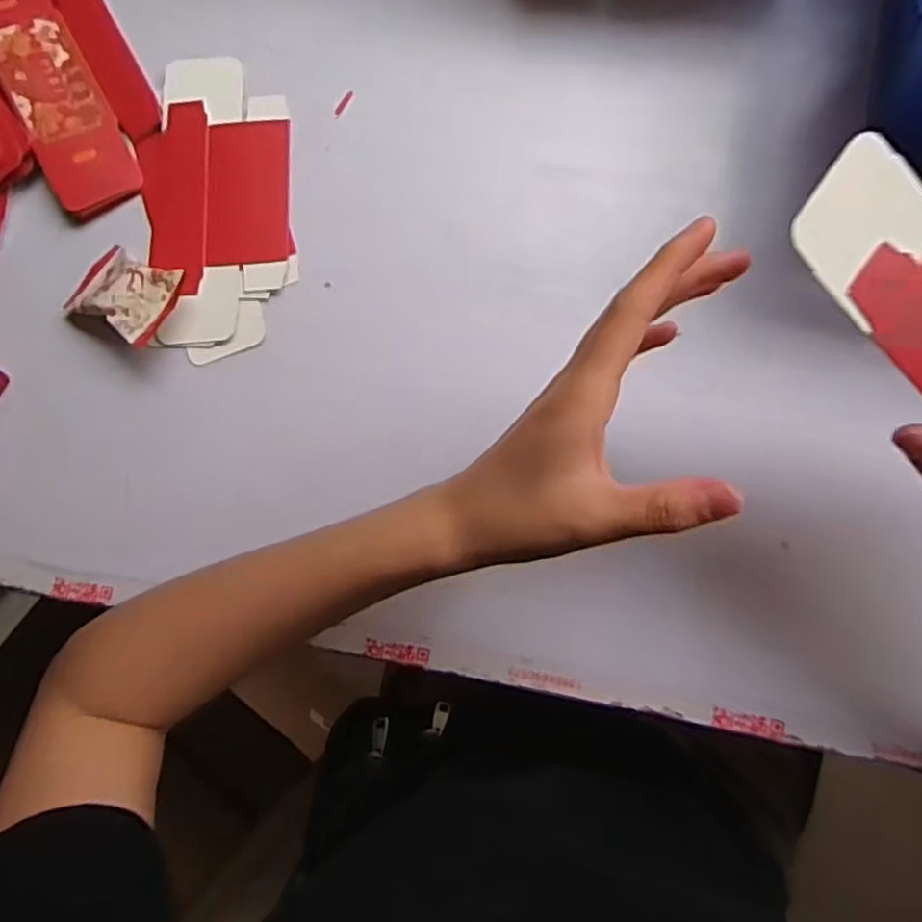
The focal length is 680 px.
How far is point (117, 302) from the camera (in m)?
0.382
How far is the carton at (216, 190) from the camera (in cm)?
40.6
